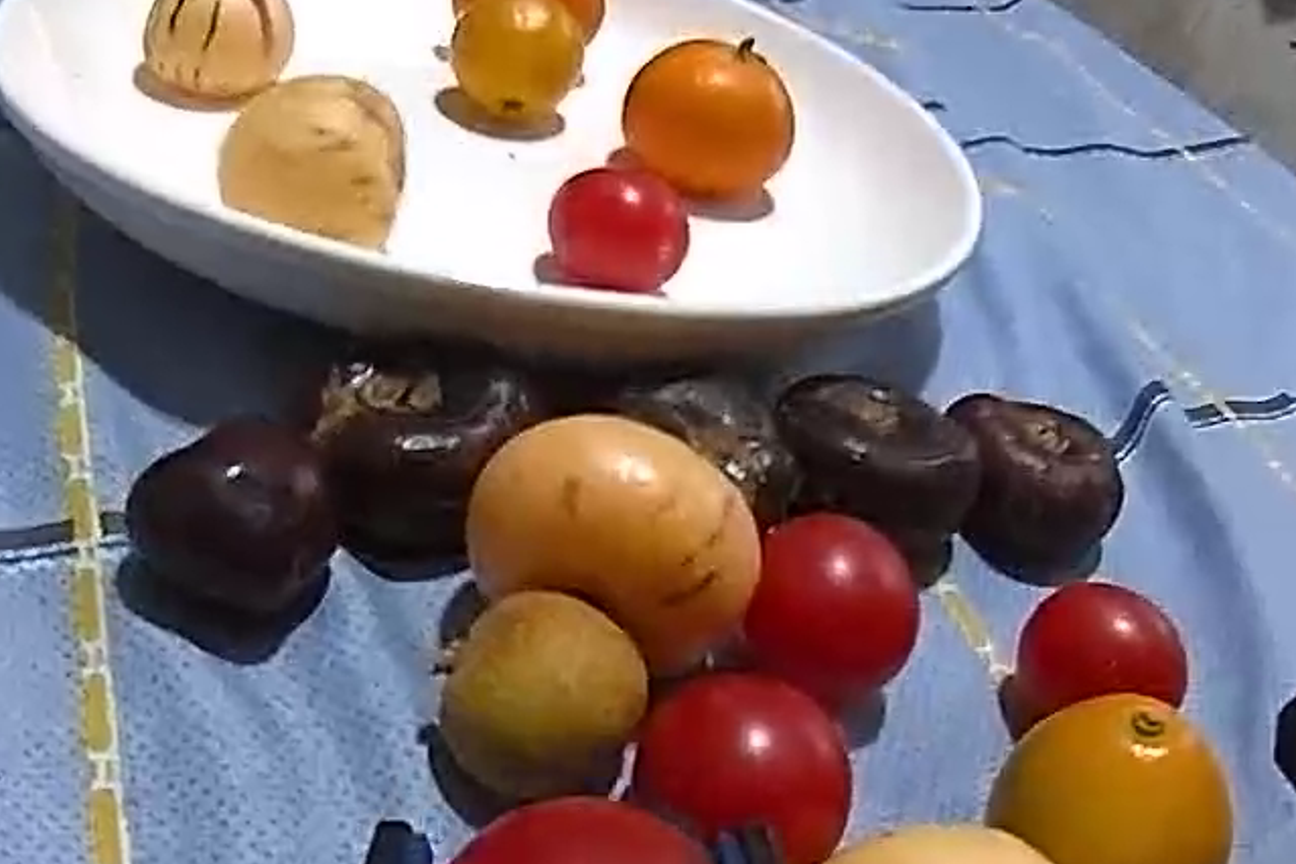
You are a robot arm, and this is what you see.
Would the orange tomato at pixel column 712, row 120 have to move rightward in the image to sit directly above or below the yellow fruit at pixel column 1118, row 789?
Yes
If the image were flipped top-to-bottom, would the orange tomato at pixel column 712, row 120 lie to the right or left of the yellow fruit at pixel column 1118, row 789?
Left
In a top-to-bottom list of what's in the photo, would the orange tomato at pixel column 712, row 120 be placed after the red tomato at pixel column 737, row 753?
No
In top-left-origin pixel coordinates, is the y of the red tomato at pixel column 737, row 753 minus the y of the orange tomato at pixel column 712, row 120 positive or negative?
Positive
